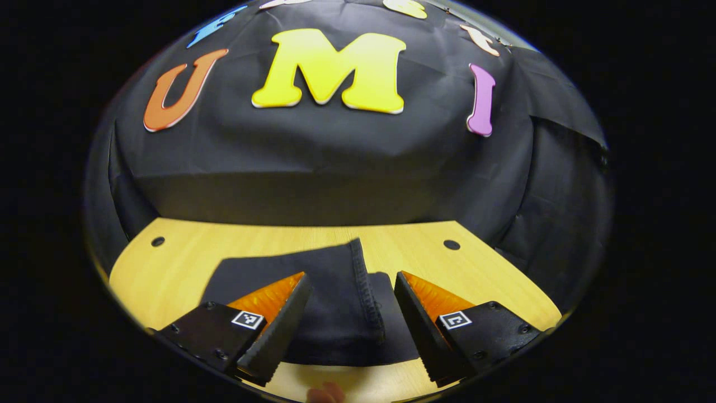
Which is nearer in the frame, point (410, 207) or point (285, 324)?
point (285, 324)

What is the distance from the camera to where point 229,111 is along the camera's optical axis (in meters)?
0.301

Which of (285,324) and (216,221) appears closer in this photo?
(285,324)

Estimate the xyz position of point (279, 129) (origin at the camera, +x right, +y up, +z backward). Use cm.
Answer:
(-17.8, 19.8, -35.4)

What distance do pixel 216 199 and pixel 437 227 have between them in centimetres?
71.0

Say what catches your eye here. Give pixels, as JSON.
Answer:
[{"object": "dark jeans", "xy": [335, 313]}, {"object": "tabletop", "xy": [158, 241]}, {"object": "wooden table", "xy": [168, 268]}]

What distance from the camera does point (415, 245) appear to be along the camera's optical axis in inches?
18.77

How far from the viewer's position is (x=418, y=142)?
42.4 centimetres

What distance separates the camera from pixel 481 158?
49.3 centimetres

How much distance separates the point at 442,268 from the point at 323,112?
0.513 meters

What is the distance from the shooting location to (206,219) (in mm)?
432

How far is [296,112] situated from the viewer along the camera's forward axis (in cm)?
34.4

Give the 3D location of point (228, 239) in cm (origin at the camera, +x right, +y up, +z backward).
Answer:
(-36.5, -11.2, -40.7)

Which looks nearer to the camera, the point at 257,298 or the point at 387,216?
the point at 257,298

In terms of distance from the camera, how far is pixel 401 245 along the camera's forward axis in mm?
471

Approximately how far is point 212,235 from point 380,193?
20.66 inches

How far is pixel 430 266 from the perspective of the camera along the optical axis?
39.9cm

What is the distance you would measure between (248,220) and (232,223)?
6.4 cm
